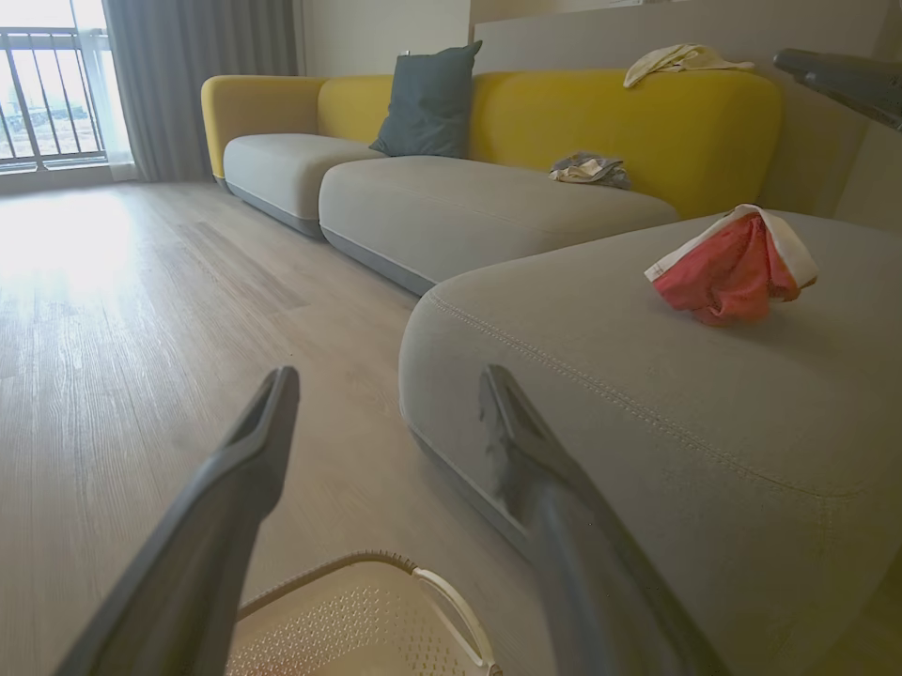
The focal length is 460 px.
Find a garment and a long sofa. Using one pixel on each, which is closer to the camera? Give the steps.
Garment: pixel (729, 268), depth ≈ 47.7 cm
Long sofa: pixel (462, 198), depth ≈ 117.5 cm
Compare the depths: 47.7 < 117.5
Answer: garment
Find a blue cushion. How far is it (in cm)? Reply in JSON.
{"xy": [427, 99], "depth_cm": 177.8}
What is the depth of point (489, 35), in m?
1.924
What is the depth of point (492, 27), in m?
1.900
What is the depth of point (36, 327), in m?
1.266
